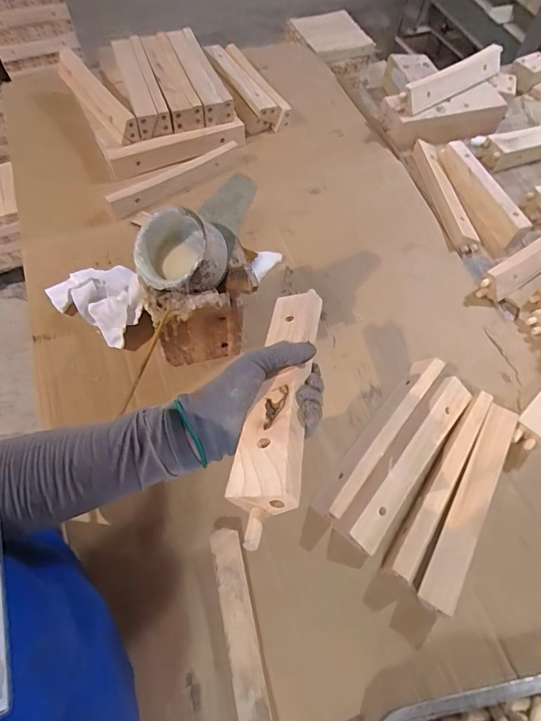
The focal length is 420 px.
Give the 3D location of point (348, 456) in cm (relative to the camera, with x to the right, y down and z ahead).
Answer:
(9.5, 11.7, 50.5)

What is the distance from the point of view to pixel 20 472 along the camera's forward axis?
32.4 centimetres

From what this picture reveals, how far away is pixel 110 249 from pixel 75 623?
19.60 inches

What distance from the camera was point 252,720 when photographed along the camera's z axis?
37.2 cm

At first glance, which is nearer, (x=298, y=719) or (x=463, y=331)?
(x=298, y=719)

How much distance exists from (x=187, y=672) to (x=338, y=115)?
0.902m

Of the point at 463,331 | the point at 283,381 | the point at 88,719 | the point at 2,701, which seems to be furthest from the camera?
the point at 463,331

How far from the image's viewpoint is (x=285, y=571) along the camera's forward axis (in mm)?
448

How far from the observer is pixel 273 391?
0.349 metres

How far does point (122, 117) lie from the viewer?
0.675 m

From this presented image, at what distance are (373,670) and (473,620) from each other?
12.1cm

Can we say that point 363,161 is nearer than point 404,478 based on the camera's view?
No

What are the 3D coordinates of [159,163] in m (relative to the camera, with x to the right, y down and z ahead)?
(-0.190, -0.338, 0.714)

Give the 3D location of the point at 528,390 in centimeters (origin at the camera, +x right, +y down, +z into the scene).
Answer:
(35.1, 4.0, 56.5)

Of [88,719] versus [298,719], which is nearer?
[88,719]

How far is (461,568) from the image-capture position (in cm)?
42.7

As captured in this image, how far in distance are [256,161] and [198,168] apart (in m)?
0.110

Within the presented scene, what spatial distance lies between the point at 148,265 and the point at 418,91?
0.631m

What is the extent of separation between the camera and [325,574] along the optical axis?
1.466 ft

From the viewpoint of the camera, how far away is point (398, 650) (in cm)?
42.1

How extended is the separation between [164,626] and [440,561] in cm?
28.9

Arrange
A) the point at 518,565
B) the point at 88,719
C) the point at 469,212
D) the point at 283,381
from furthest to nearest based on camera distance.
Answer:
the point at 469,212, the point at 518,565, the point at 283,381, the point at 88,719

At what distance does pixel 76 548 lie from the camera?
17.43 inches
